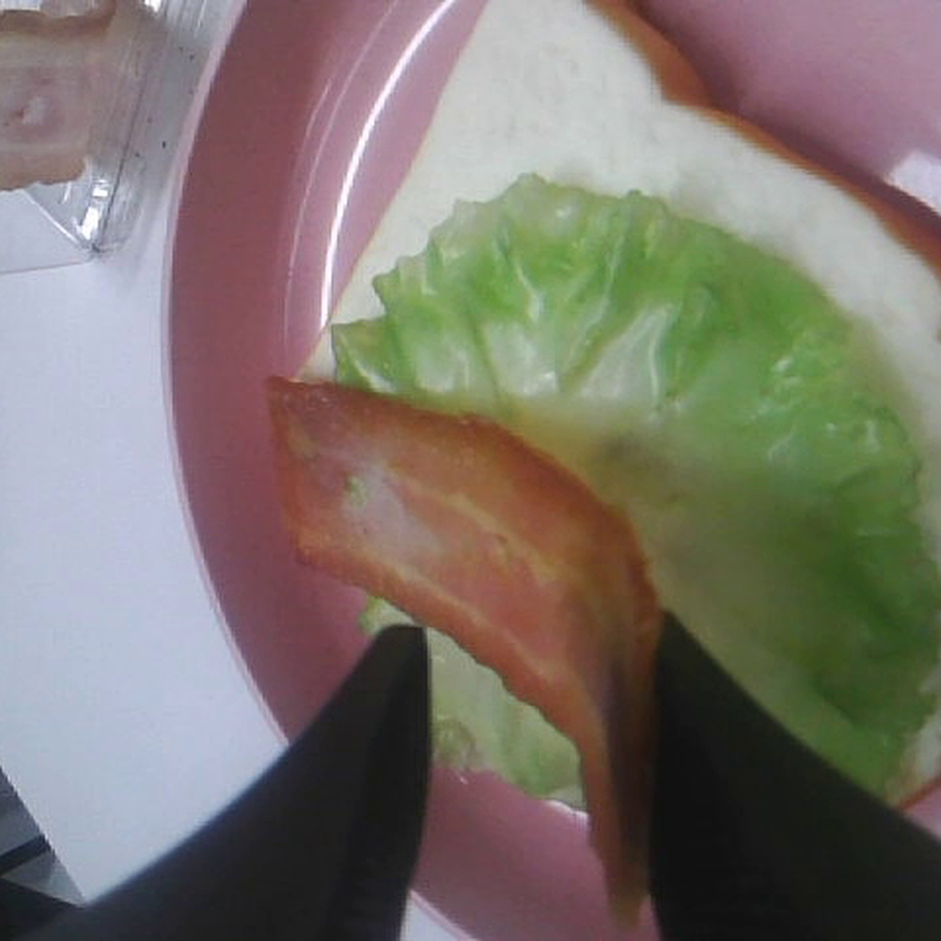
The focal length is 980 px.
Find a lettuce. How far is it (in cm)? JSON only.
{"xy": [661, 353], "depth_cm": 14.4}
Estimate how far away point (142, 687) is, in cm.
29.5
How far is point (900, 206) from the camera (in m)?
0.147
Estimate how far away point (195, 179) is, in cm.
19.6
